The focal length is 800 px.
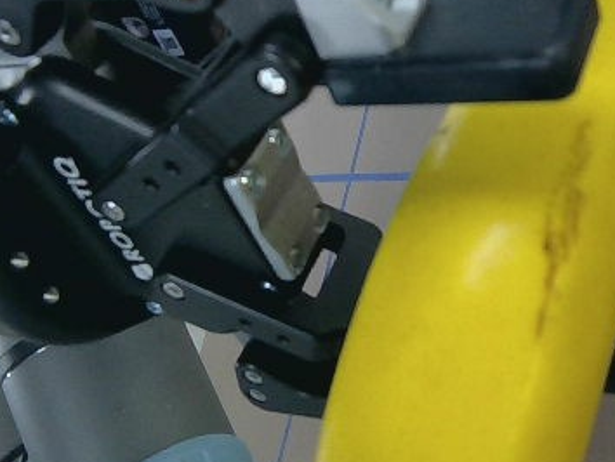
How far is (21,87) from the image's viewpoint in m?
0.174

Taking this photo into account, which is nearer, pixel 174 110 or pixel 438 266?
pixel 438 266

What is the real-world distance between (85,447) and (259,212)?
0.201 m

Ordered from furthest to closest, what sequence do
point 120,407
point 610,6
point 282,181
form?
point 120,407, point 282,181, point 610,6

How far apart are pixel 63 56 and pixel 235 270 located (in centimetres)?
6.4

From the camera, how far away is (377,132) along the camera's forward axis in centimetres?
97.2

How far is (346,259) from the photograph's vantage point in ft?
0.741

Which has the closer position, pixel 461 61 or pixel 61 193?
pixel 461 61

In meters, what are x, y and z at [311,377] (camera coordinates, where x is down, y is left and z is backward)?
(0.039, -0.001, -0.216)

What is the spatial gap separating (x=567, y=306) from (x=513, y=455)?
0.081 ft

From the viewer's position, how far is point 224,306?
20.2 centimetres

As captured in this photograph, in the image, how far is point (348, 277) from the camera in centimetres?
22.2

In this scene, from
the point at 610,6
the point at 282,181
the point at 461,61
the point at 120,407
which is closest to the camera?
the point at 461,61

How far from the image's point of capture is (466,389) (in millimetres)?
123

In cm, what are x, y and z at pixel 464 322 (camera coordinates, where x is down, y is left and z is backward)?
(1.4, -2.5, -12.6)

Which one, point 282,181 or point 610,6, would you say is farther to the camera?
point 282,181

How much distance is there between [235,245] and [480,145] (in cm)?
7.1

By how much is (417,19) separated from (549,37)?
2.2cm

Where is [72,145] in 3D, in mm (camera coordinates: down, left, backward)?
(-19, 52, -179)

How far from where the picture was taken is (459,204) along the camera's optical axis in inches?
5.33

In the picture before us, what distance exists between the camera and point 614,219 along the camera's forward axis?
131 millimetres

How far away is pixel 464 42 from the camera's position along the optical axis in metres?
0.123
